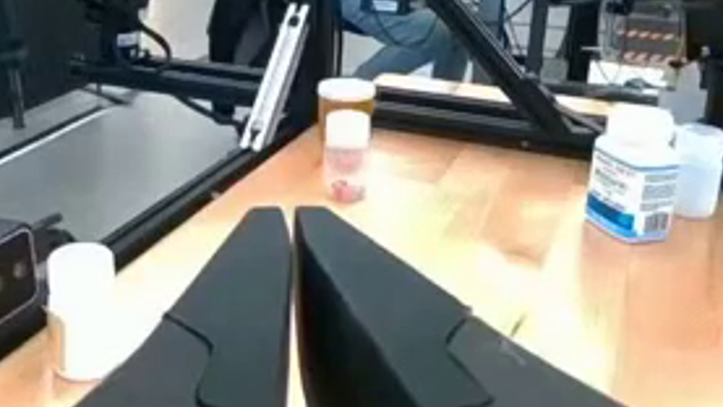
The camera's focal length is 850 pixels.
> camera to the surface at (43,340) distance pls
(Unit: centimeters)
approximately 44.4 cm
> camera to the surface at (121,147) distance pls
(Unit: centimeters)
approximately 332.5 cm
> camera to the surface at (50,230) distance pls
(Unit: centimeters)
approximately 47.8 cm
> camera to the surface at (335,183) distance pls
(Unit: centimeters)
approximately 64.2 cm
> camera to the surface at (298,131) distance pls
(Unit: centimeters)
approximately 79.0 cm
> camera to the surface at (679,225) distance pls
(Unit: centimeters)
approximately 63.6 cm
